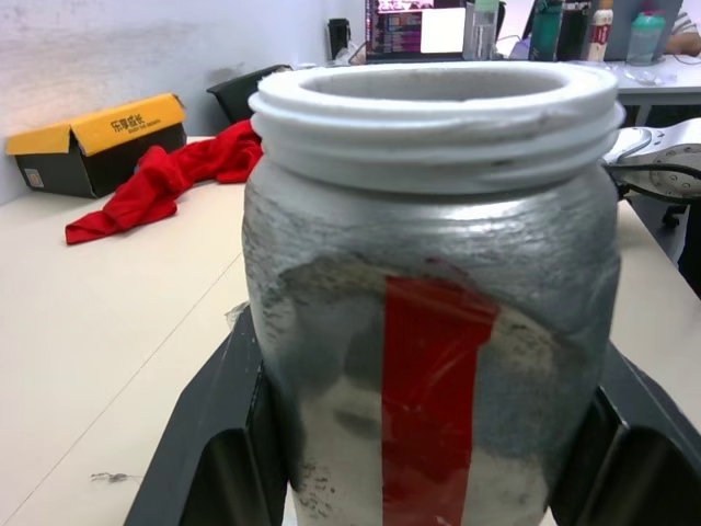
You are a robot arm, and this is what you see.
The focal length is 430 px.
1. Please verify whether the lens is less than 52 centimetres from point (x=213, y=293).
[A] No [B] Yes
B
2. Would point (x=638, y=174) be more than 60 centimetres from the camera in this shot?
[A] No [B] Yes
A
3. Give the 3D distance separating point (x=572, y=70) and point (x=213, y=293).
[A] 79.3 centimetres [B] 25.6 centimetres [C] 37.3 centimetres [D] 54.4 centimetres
C
